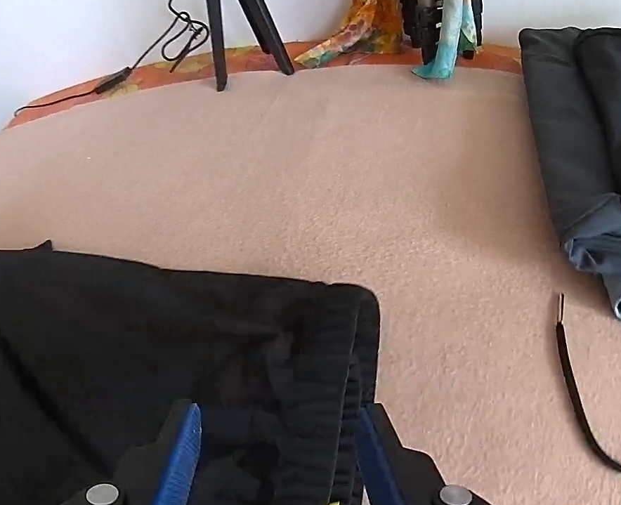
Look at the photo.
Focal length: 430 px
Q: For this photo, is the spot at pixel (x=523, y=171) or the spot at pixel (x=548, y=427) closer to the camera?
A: the spot at pixel (x=548, y=427)
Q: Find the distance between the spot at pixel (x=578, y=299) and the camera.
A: 8 inches
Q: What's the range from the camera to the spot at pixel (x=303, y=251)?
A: 10 inches
